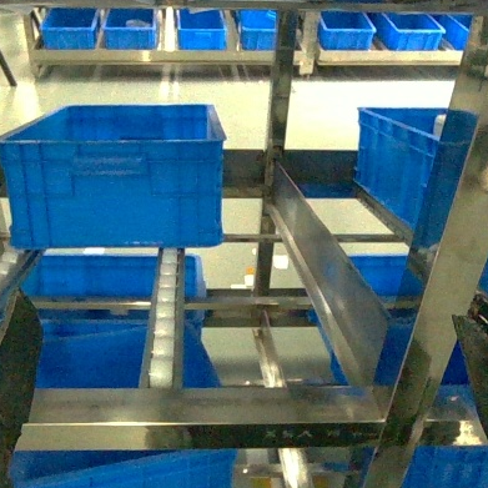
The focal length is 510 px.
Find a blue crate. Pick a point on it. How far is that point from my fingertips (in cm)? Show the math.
Where the fingertips would meet: at (255, 321), depth ≈ 10.0 cm
Blue crate: at (100, 176), depth ≈ 70.1 cm
Ahead = object depth − fingertip depth = 70.1 − 10.0 = 60.1 cm
Right of the fingertips ≈ -16.2 cm
Down from the fingertips ≈ -6.5 cm
Total distance = √(ahead² + right² + down²) = √(60.1² + (-16.2)² + (-6.5)²) = 62.6 cm
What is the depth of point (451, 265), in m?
0.345
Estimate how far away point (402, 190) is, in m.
0.889
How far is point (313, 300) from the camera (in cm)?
69.8
